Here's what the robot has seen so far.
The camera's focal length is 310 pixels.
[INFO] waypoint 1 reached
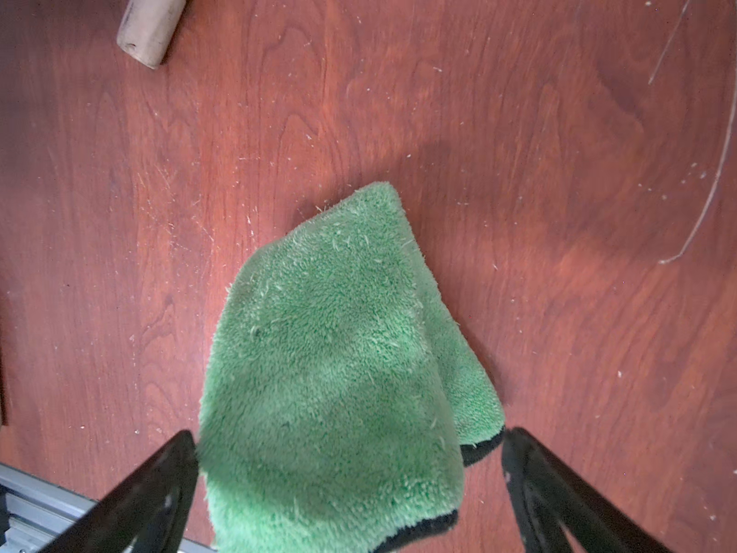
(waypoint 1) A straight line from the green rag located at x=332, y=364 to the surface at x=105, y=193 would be 0.23m long.
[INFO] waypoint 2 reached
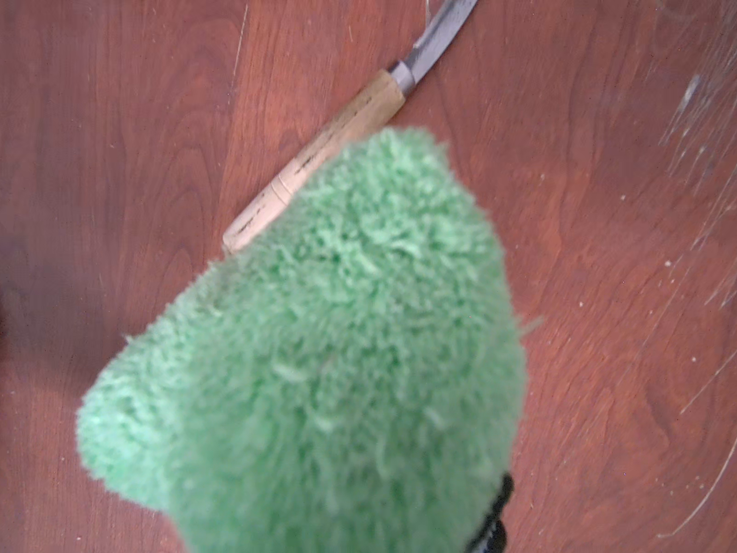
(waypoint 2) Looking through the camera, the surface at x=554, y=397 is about 0.20m away.
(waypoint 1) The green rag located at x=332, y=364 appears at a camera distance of 0.11m.
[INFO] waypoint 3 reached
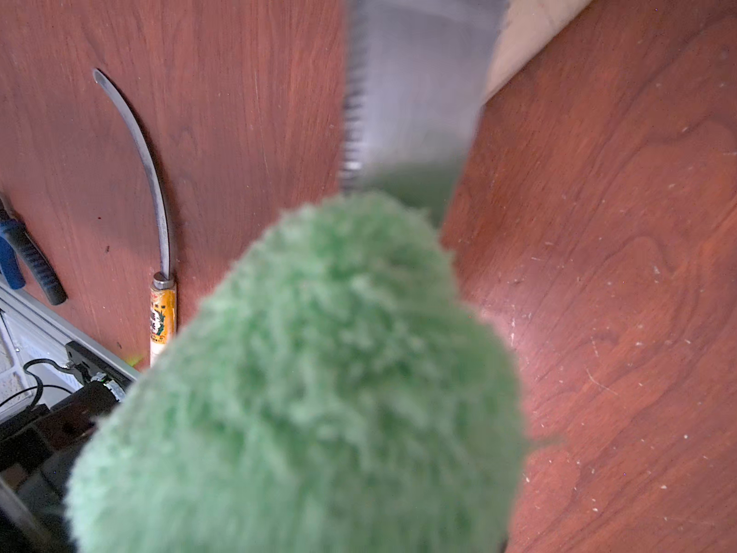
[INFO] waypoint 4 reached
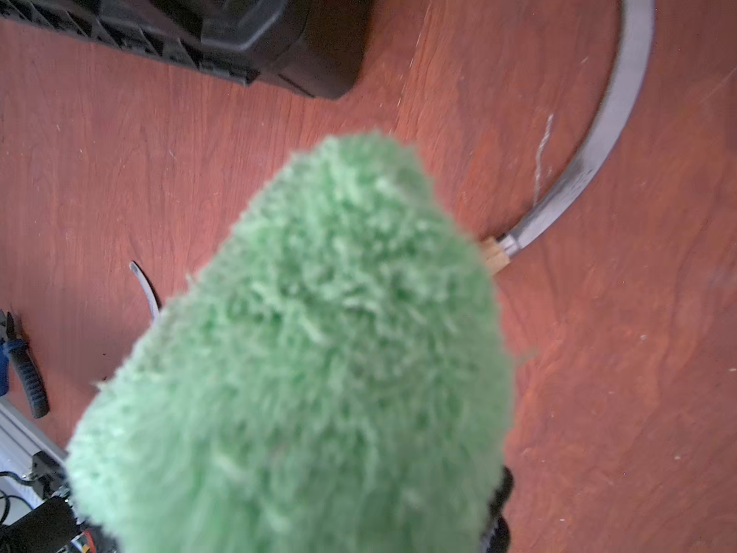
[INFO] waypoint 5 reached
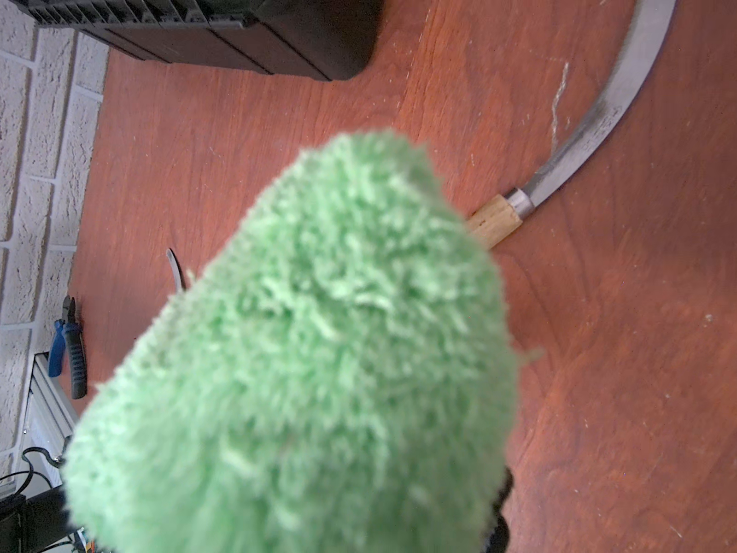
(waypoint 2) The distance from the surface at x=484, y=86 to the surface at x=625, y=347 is 0.17m.
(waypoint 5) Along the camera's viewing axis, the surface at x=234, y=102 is 0.31m out.
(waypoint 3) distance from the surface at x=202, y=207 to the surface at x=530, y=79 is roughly 0.23m
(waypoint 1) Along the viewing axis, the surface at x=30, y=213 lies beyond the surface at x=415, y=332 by 0.12m.
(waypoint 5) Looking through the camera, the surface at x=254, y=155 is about 0.29m away.
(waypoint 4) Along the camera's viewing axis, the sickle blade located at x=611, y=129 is 0.18m out.
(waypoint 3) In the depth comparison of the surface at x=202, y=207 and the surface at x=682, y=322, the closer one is the surface at x=682, y=322.
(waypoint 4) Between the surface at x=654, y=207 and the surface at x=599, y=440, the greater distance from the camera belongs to the surface at x=599, y=440.
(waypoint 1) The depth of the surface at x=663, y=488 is 0.18m.
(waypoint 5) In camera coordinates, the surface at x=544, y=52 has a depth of 0.18m.
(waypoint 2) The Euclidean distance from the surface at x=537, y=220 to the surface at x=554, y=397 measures 0.11m.
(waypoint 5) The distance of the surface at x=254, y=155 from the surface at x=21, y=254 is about 0.54m.
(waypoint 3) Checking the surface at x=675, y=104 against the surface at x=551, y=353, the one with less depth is the surface at x=675, y=104.
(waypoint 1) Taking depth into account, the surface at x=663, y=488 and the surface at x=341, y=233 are 0.22m apart.
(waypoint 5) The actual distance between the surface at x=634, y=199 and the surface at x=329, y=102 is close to 0.21m.
